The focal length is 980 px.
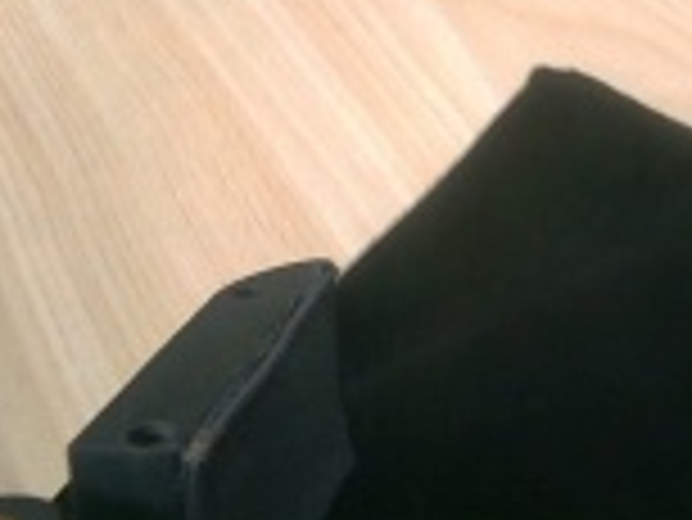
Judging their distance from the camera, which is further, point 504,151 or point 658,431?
point 504,151

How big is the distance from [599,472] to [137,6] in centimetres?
15.7

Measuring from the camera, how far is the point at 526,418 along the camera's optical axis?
0.16 meters

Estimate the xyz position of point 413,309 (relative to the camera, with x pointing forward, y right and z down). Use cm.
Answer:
(17.7, 1.3, 0.9)

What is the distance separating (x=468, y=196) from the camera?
7.37 inches

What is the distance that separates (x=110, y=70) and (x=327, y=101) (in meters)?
0.05

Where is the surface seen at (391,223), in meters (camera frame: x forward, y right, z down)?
(0.190, 0.009, -0.007)

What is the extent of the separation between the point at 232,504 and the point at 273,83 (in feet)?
0.50

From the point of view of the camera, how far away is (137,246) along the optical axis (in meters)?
0.20

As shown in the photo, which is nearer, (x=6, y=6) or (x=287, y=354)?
(x=287, y=354)

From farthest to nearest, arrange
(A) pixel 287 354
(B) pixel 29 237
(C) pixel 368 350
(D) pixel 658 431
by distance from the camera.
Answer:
(B) pixel 29 237
(C) pixel 368 350
(D) pixel 658 431
(A) pixel 287 354

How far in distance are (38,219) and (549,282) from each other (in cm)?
10.7

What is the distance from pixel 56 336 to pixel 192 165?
4.3cm

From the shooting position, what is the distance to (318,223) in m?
0.20

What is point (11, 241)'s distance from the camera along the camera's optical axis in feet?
0.70

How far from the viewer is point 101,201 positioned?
0.21m

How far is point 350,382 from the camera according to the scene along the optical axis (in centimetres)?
17.2

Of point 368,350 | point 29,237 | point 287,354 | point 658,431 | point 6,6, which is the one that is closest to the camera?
point 287,354

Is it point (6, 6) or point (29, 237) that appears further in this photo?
point (6, 6)

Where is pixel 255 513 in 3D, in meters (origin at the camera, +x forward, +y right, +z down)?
(0.081, -0.007, 0.020)

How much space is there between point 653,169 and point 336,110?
2.69 inches

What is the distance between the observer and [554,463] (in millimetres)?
153

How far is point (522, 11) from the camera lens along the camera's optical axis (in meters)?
0.21
